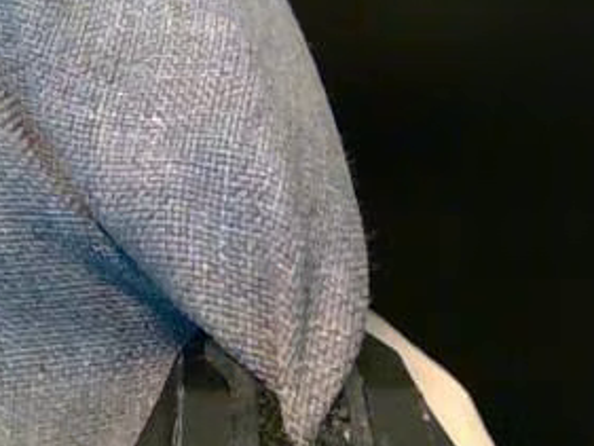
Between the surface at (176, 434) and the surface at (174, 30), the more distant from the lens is the surface at (174, 30).
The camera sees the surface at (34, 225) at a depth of 96 mm.
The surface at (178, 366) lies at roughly 90 mm from the camera.
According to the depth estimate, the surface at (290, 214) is 94 mm from the camera.
